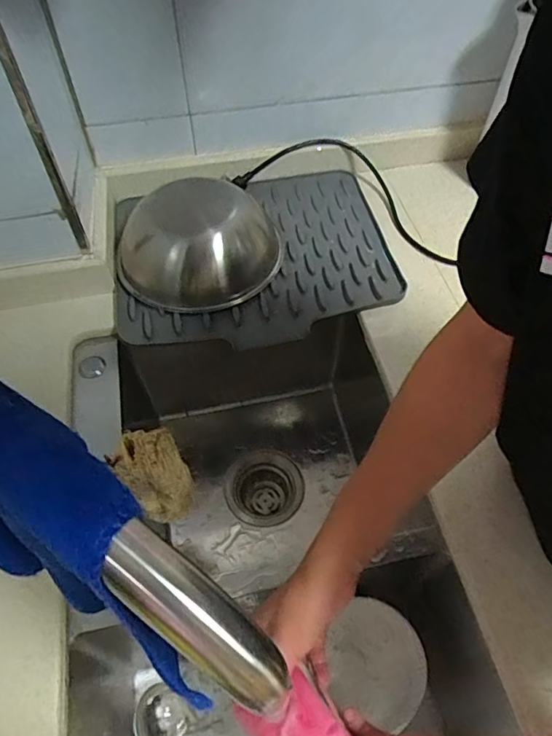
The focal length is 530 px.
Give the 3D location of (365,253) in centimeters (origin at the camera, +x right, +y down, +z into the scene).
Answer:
(12.0, -15.3, 70.8)

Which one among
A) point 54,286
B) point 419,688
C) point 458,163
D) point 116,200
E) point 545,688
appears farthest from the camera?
point 458,163

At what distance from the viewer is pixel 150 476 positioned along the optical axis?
50.8cm

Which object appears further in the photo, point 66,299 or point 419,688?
point 66,299

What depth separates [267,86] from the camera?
2.318 ft

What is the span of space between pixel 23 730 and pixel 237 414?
0.462 meters

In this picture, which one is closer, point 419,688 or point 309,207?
point 419,688

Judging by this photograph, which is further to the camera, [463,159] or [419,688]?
[463,159]

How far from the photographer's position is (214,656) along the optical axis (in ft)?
0.560

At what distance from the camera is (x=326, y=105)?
0.735 meters

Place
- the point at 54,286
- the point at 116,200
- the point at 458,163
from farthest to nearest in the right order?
the point at 458,163, the point at 116,200, the point at 54,286

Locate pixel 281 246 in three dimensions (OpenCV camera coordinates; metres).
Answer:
(0.007, -0.164, 0.714)

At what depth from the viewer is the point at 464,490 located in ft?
1.679

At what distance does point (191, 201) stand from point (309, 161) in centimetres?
22.6

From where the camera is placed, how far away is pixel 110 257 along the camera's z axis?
78.3 cm

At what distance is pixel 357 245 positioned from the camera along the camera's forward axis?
71.6cm

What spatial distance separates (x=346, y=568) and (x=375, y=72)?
0.647m

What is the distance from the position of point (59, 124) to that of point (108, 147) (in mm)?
79

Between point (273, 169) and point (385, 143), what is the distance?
7.00 inches

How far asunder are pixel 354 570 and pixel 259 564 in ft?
0.933

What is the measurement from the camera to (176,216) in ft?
2.104

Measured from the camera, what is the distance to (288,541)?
68.3cm

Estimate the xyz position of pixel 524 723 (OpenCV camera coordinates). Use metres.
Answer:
(0.191, 0.273, 0.404)
